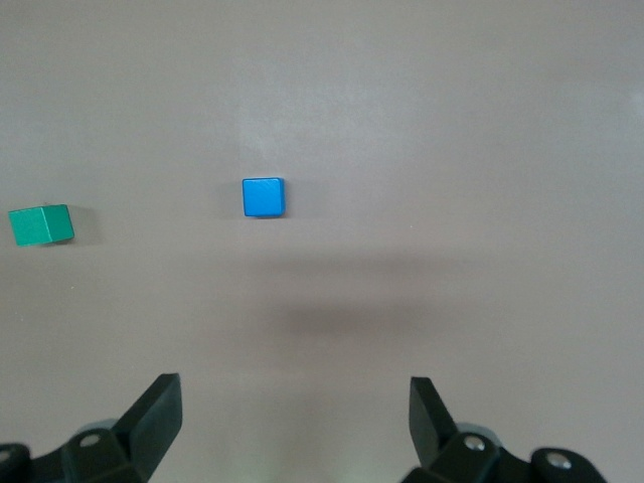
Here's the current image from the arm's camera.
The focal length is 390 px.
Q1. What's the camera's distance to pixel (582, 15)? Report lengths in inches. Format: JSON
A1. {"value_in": 20.3}

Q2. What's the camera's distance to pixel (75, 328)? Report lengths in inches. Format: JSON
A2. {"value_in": 23.4}

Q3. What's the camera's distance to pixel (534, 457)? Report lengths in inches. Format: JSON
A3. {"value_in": 3.8}

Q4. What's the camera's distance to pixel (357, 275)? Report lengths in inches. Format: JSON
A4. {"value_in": 22.7}

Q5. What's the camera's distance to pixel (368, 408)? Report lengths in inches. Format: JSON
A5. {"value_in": 24.0}

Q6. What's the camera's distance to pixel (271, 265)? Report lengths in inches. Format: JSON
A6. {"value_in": 22.7}

